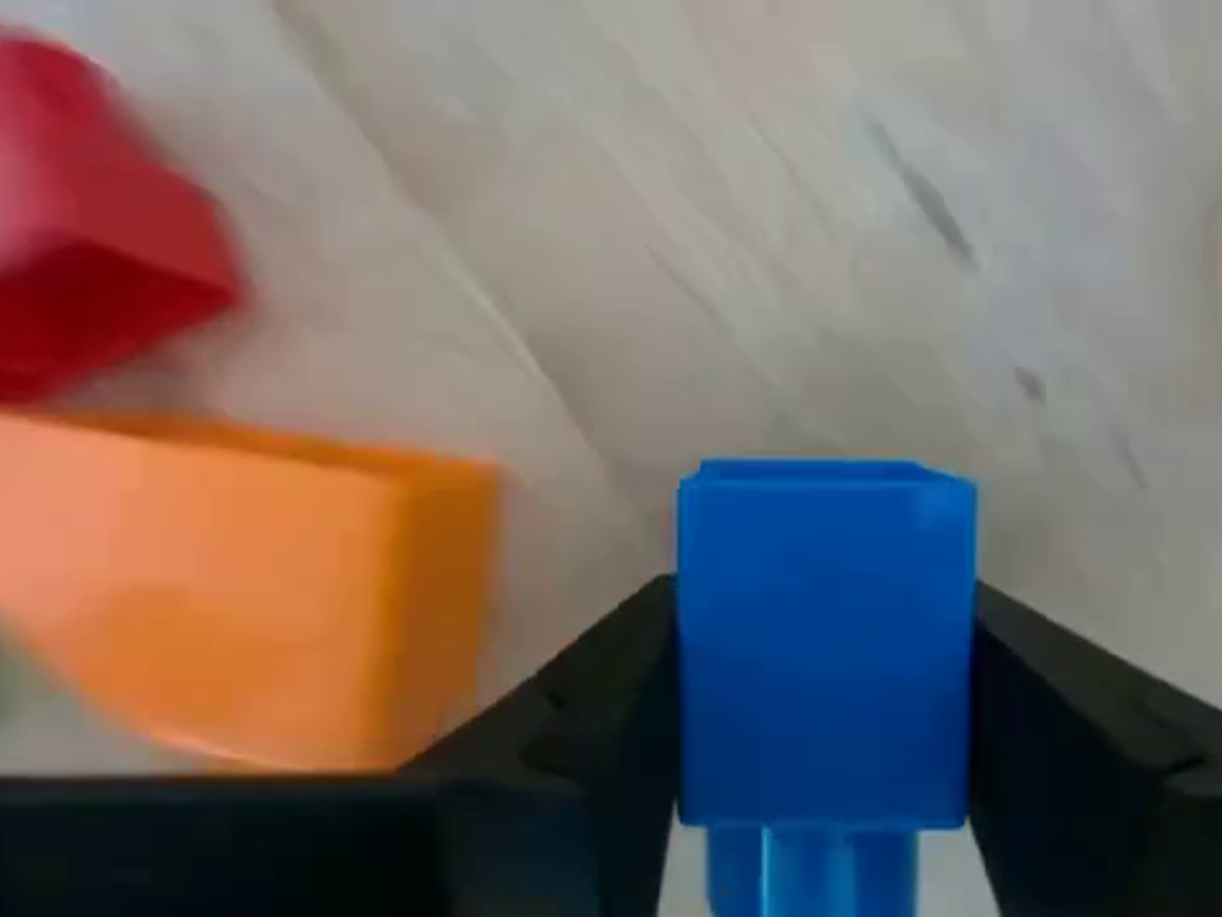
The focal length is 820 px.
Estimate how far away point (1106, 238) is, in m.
0.113
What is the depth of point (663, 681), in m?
0.080
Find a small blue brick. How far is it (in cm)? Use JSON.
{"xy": [826, 546], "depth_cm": 8.4}
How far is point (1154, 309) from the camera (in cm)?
11.3
